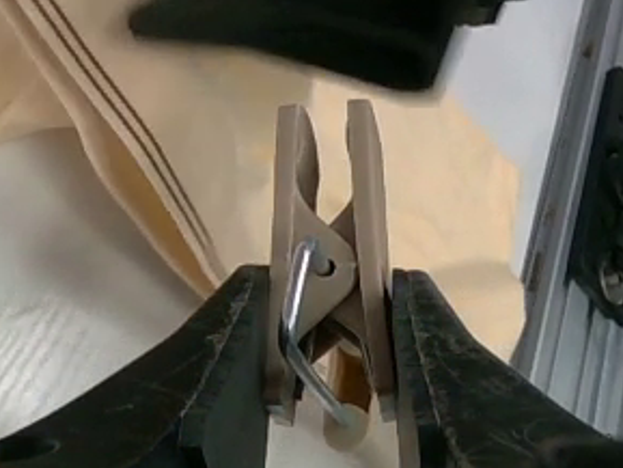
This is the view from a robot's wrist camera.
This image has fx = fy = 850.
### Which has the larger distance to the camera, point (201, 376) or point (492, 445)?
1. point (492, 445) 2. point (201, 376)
2

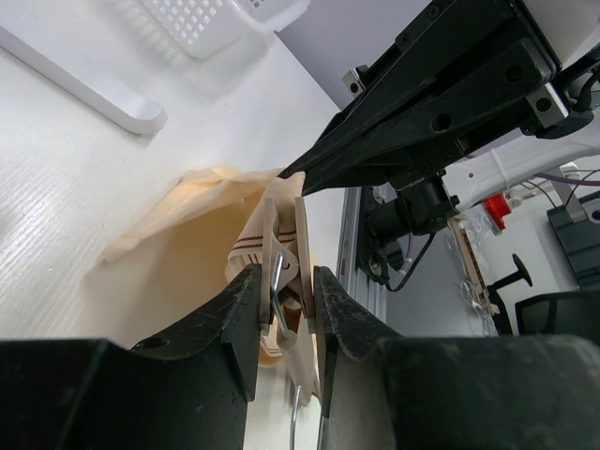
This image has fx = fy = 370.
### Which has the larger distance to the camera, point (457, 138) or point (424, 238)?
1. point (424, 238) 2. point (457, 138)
1

